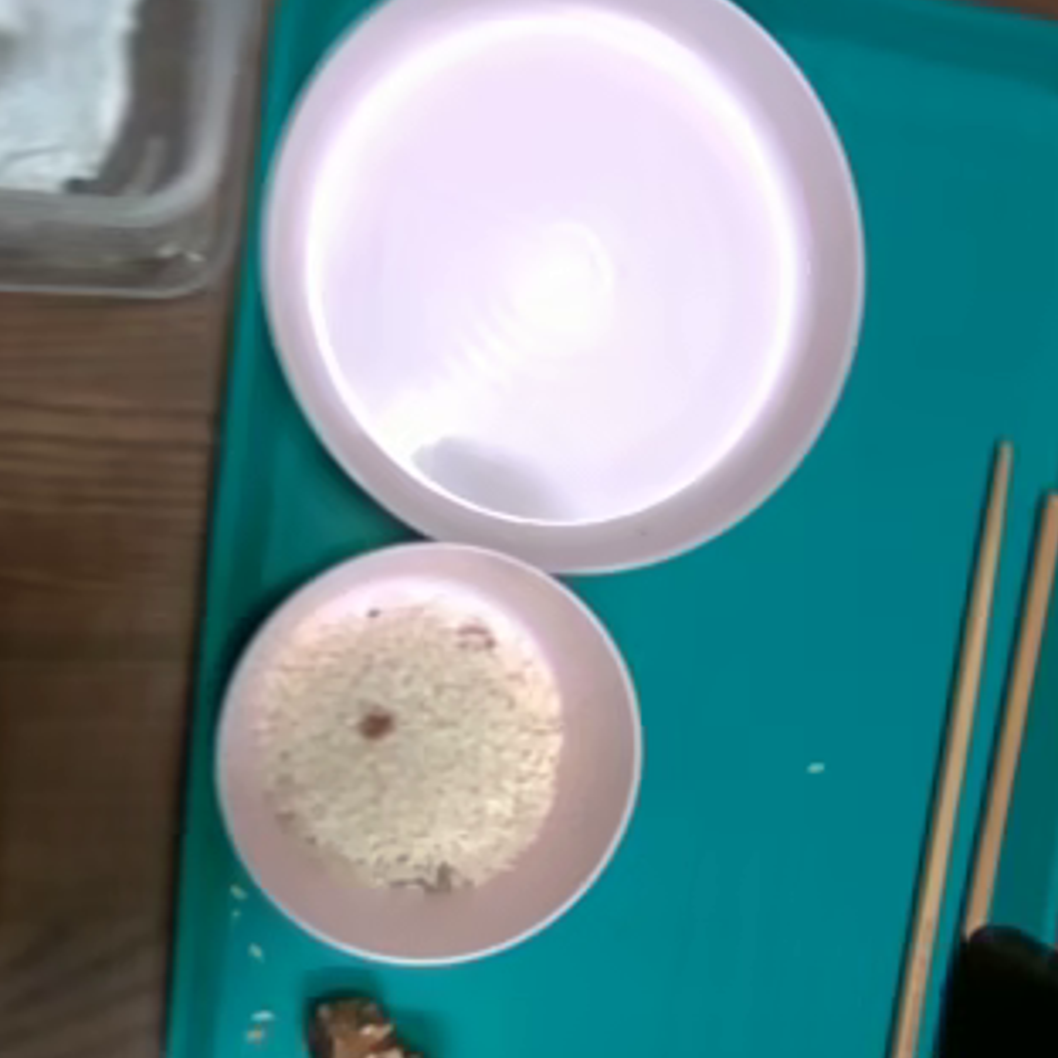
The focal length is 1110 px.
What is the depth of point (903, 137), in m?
0.368
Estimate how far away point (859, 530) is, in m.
0.376
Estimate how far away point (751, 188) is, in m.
0.353
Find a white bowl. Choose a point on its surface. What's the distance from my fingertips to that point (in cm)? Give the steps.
Where the fingertips would meet: pixel (416, 970), depth ≈ 9.5 cm
White bowl: pixel (564, 249), depth ≈ 34.6 cm
Forward = object depth - fingertip depth = 34.6 - 9.5 = 25.1 cm
Right of the fingertips ≈ 4.4 cm
Down from the fingertips ≈ -13.8 cm
Straight-line distance = √(forward² + right² + down²) = √(25.1² + 4.4² + (-13.8)²) = 29.0 cm
